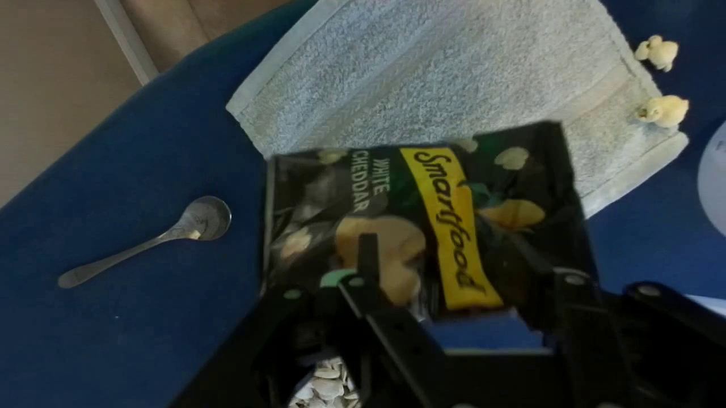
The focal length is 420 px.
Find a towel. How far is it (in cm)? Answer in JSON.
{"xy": [394, 71], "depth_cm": 28.9}
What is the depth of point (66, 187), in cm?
33.9
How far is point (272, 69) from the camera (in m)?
0.298
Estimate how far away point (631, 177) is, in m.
0.288
